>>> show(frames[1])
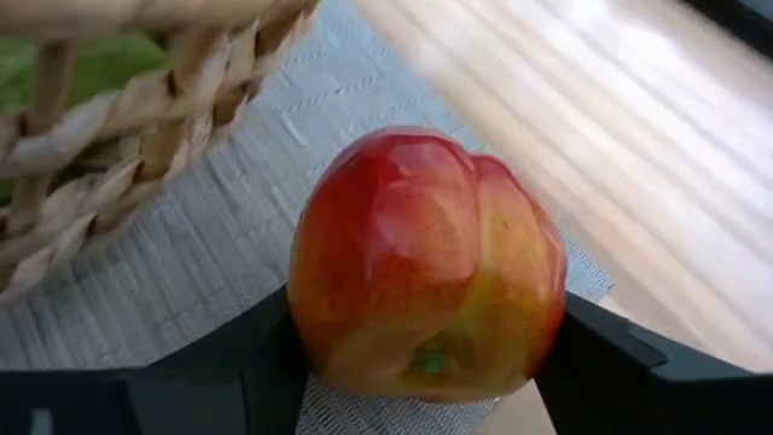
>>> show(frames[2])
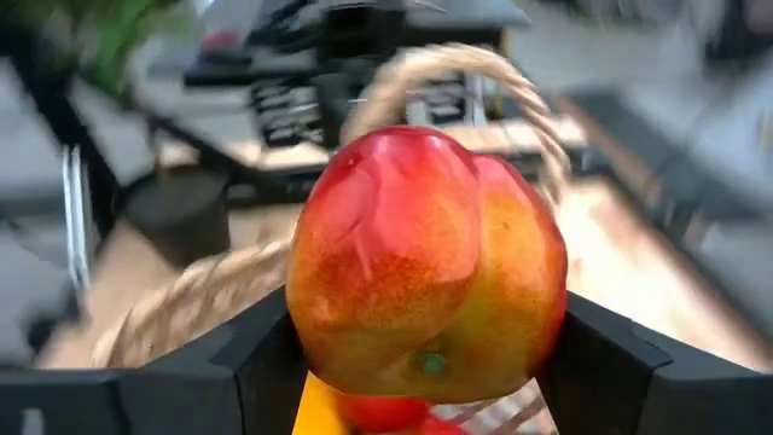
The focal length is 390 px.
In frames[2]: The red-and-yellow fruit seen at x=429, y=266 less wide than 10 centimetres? yep
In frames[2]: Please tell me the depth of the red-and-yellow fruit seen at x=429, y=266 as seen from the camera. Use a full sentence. Looking through the camera, the red-and-yellow fruit seen at x=429, y=266 is about 7.2 centimetres away.
